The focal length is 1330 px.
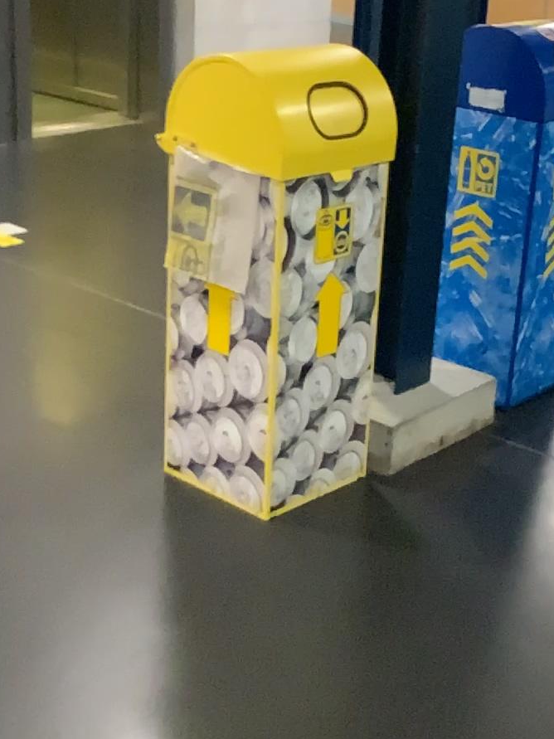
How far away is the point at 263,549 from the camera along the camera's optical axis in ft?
9.93

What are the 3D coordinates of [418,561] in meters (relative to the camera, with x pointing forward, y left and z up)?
(2.99, -0.32, -0.43)

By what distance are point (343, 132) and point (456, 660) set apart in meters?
1.15

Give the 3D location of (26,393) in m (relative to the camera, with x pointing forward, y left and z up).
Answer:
(3.77, 0.70, -0.07)

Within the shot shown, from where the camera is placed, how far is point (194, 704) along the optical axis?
97.3 inches

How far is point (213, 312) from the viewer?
3073mm

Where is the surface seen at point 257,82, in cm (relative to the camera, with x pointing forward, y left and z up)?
(291, 4, 63)

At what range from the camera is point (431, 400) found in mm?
3702

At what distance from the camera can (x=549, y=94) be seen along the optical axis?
3.59 metres

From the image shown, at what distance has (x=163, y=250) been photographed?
320cm

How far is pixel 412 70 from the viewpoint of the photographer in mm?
3337

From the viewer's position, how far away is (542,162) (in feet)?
11.9

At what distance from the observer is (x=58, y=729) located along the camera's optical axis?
2.38m
